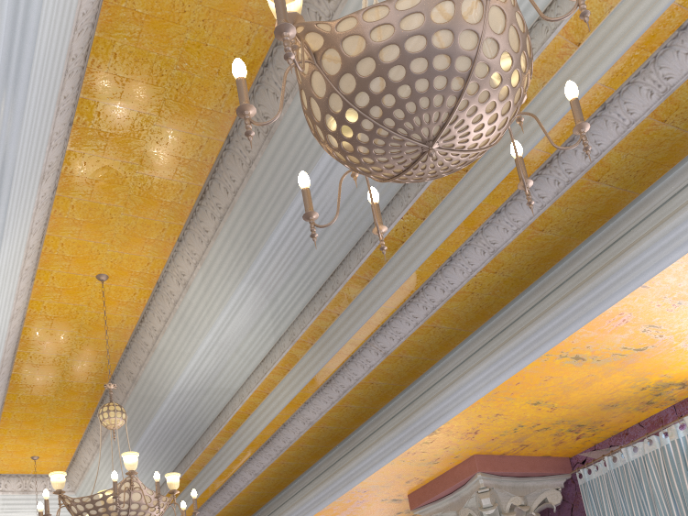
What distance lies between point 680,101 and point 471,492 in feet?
11.6

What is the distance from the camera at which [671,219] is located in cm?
396

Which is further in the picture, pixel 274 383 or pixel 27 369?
pixel 27 369

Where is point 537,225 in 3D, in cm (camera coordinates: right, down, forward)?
(108, -17, 459)

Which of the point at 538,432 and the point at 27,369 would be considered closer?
the point at 538,432

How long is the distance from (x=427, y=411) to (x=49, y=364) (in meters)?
3.81

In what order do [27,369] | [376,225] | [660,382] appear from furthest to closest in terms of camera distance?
[27,369] → [660,382] → [376,225]

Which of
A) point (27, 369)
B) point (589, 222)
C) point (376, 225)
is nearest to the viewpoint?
point (376, 225)

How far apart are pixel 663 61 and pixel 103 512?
13.6ft

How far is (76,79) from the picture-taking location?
15.6 ft

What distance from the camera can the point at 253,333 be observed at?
6.35 metres

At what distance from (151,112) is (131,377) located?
125 inches

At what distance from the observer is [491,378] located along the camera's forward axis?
5014mm

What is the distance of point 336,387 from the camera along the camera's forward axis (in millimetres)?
6110

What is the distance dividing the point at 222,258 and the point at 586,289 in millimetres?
2659

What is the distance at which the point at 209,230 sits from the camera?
5836 millimetres

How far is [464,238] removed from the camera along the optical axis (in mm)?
4768

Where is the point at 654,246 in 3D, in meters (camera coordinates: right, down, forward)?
(1.54, -0.06, 4.03)

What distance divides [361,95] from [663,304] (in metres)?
2.74

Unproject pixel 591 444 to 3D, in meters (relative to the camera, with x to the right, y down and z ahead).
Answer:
(2.09, 1.51, 6.41)

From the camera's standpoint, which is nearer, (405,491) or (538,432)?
(538,432)

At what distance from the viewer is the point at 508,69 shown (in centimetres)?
239

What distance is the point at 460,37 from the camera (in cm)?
229
